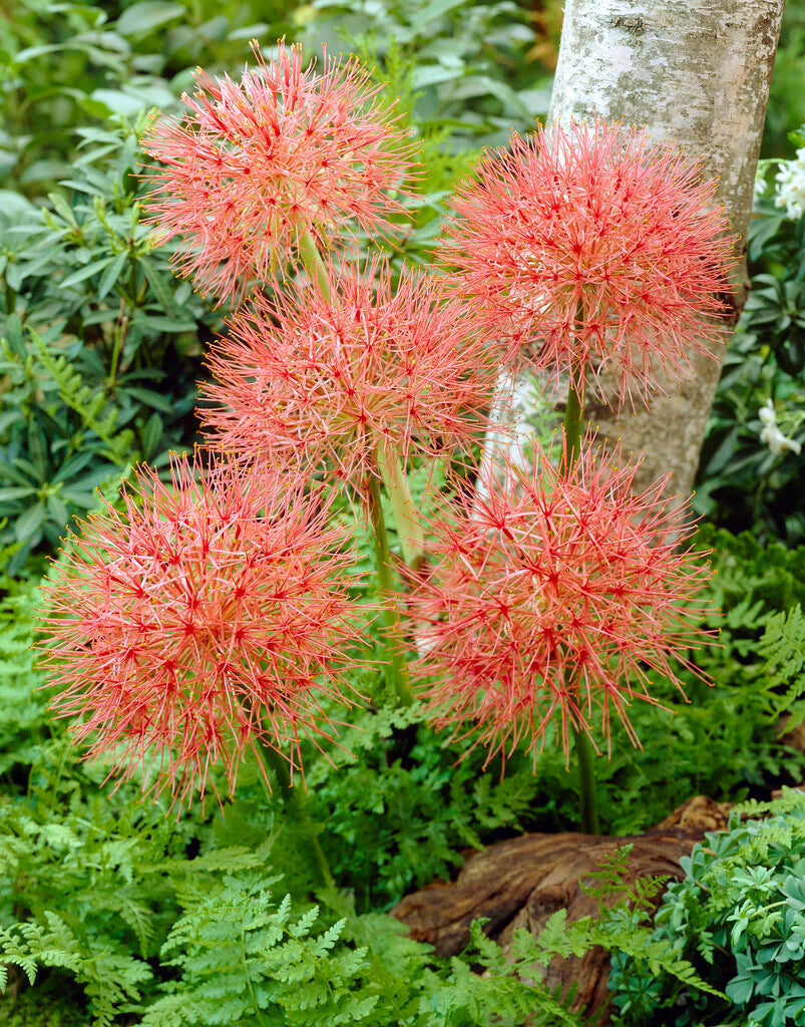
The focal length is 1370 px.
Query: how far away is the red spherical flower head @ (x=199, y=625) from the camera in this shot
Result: 73.1 centimeters
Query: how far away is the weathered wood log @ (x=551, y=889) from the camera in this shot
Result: 87.5 centimeters
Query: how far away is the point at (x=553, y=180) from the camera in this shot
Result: 78.1 centimeters
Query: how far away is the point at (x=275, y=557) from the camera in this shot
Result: 75.3 centimeters
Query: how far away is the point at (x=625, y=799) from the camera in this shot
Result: 96.0 centimeters
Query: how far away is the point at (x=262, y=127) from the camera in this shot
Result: 80.8 centimeters
